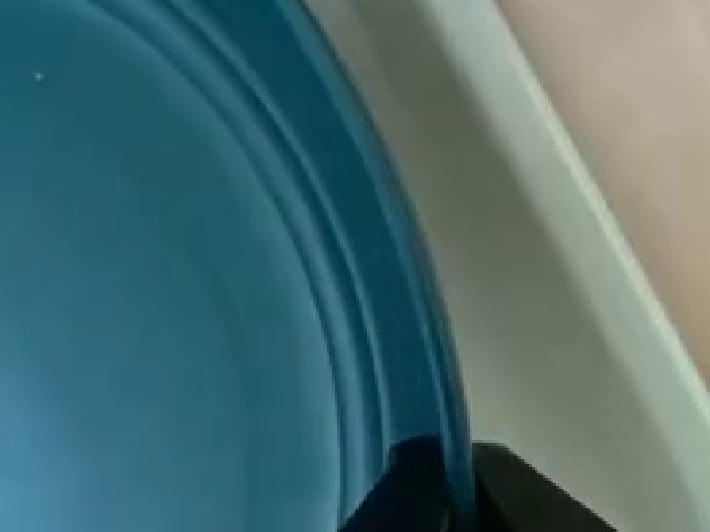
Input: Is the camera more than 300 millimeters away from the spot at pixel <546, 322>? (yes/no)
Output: No.
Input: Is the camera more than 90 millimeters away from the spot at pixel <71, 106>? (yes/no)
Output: Yes.
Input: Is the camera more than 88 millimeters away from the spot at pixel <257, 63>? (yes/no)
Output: Yes.
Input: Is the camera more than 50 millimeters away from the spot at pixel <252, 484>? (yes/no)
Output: Yes.
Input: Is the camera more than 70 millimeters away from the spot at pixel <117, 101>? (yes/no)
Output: Yes.
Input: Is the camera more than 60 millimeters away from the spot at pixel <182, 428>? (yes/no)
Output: Yes.
